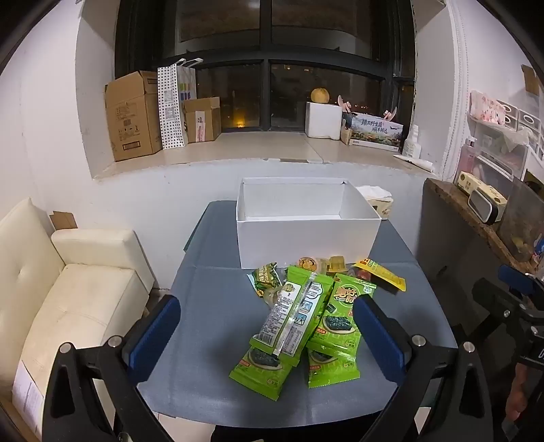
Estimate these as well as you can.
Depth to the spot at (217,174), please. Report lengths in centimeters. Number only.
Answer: 64.9
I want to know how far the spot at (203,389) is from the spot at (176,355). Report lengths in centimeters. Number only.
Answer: 7.3
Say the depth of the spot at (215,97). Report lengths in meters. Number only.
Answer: 0.927
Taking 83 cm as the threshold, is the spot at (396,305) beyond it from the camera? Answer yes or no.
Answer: No
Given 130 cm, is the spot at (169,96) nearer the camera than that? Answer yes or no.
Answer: Yes
